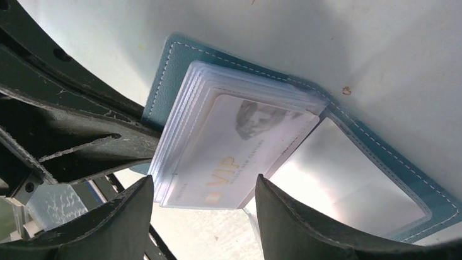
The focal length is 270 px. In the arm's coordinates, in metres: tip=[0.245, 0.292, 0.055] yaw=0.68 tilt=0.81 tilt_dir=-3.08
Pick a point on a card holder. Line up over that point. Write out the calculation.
Card holder: at (444, 211)
Where the gripper would land: (209, 178)
Gap right in the image ≈ 0.102 m
Gap up in the image ≈ 0.005 m (as if seen from straight overhead; perspective puts the point's pixel below the landing spot)
Image right, in the arm's axes = (cos(yaw), sin(yaw)) = (cos(0.68), sin(0.68)) = (0.778, 0.629)
Image up, in the arm's axes = (-sin(yaw), cos(yaw)) = (-0.629, 0.778)
Move = gap right × image right + gap up × image up = 0.102 × (0.778, 0.629) + 0.005 × (-0.629, 0.778) = (0.076, 0.068) m
New position = tip + move = (0.245, 0.292) + (0.076, 0.068) = (0.321, 0.360) m
Distance to move = √(0.076² + 0.068²) = 0.102 m
Already lined up (within 0.02 m)? 0.102 ≥ 0.02, so no
